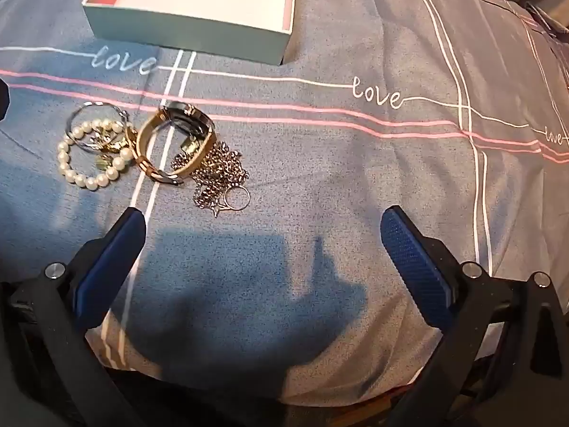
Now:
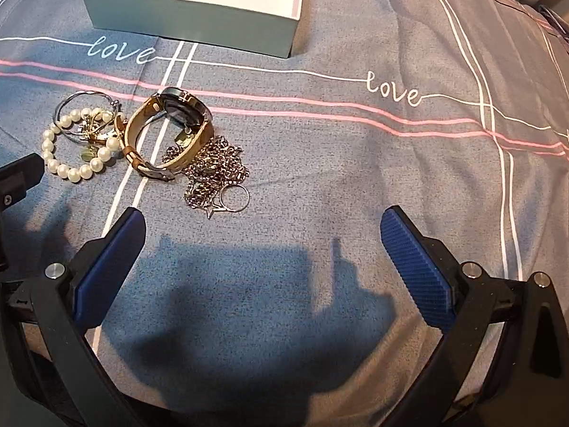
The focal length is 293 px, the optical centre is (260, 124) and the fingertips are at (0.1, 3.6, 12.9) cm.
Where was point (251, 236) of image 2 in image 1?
[253, 231]
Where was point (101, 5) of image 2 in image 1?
[103, 19]
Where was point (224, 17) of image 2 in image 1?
[221, 31]
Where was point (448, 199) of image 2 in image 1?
[424, 195]
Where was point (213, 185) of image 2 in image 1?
[218, 187]
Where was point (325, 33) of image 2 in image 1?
[315, 41]
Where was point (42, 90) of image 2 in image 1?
[51, 102]
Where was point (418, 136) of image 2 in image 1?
[399, 137]
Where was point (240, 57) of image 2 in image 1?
[236, 66]
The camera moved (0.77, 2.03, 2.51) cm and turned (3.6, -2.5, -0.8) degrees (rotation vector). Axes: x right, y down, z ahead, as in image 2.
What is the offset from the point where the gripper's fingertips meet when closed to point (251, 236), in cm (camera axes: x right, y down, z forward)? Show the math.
Match in image 1: (253, 231)
Lens distortion: small
Without the rotation = (253, 231) rotated by (-3.6, 2.5, 0.8) degrees = (264, 252)
Disparity in y = 252 − 236 = 16 px
Pixels from centre = 252 − 124 = 128 px
Depth = (focal length × move down − pixels from centre × move ahead) / disparity = (293 × 2.03 − 128 × 2.51) / 16 = (594.79 − 321.28) / 16 = 273.51 / 16 = 17.1 cm
Right of the camera ≈ -0.5 cm
Down from the camera ≈ 6.9 cm
Offset = (right, down, depth) − fingertips = (-0.5, 6.9, 17.1) − (0.1, 3.6, 12.9) = (-0.6, 3.3, 4.2) cm
Between the fingers? no
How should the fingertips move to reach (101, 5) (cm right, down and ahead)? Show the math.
Match in image 1: (103, 19)
Lens distortion: too large to triangulate
Depth by eye ≈ 22.1 cm
Right of the camera ≈ -14.5 cm
Down from the camera ≈ -10.8 cm
Offset = (right, down, depth) − fingertips = (-14.5, -10.8, 22.1) − (0.1, 3.6, 12.9) = (-14.6, -14.4, 9.2) cm
Between the fingers? no
